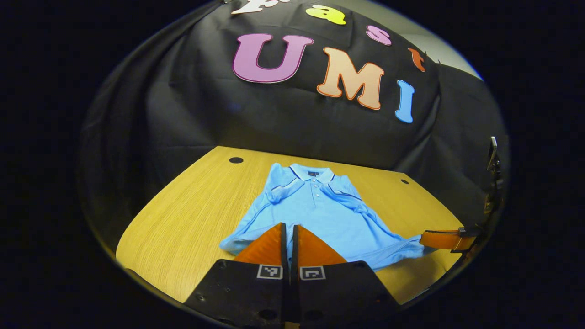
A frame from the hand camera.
* **the wooden table @ <192, 214> depth estimate:** 23 centimeters
* **nearest pick (the light blue polo shirt @ <320, 210>, the spot at pixel <350, 148>):** The light blue polo shirt @ <320, 210>
* **the spot at pixel <382, 115> range from camera:** 55 centimeters
* **measured depth of the spot at pixel <355, 217>:** 31 centimeters
* **depth order the spot at pixel <411, 121> vs the spot at pixel <291, 59> - farther:** The spot at pixel <411, 121>
* **range to the spot at pixel <341, 99>:** 51 centimeters
* **estimated depth of the spot at pixel <403, 121>:** 57 centimeters
* **3D dist the spot at pixel <382, 115> to the spot at pixel <341, 99>:** 23 centimeters
